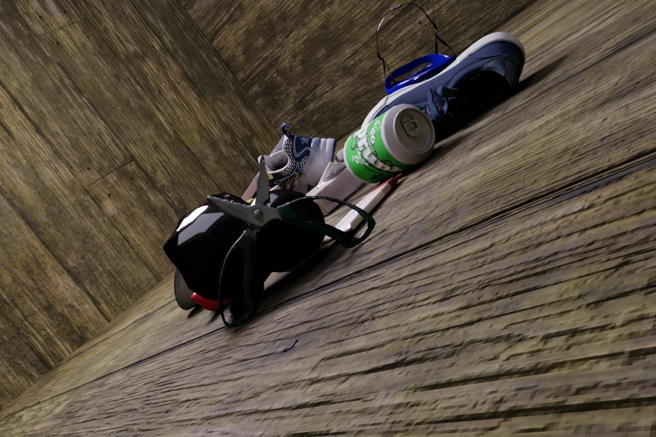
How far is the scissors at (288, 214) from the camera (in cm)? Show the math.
Edges: (219, 315), (368, 212)
Physical size across the line of sight ≈ 20.4 cm
Size in pixels = √((368 - 219)² + (315 - 212)²) = 181 px
Focal length ≈ 560 px
Depth = focal length · physical size / size in pixels = 560 · 20.4 / 181 = 63.1 cm
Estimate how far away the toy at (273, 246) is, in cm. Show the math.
Edges: (170, 260), (324, 219)
Physical size across the line of sight ≈ 19.9 cm
Size in pixels = √((324 - 170)² + (260 - 219)²) = 159 px
Depth = focal length · physical size / size in pixels = 560 · 19.9 / 159 = 70.1 cm
